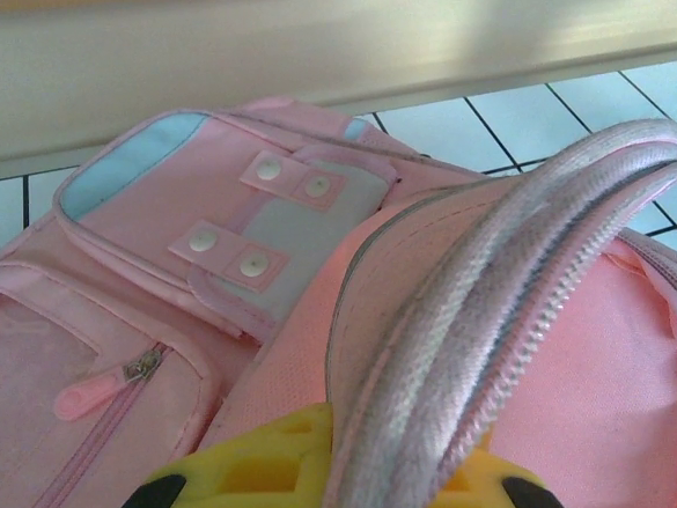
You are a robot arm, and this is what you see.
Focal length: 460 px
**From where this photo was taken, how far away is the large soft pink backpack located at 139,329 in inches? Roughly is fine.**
about 11 inches

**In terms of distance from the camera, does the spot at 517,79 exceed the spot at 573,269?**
yes

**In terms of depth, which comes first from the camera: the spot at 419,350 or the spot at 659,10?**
the spot at 419,350

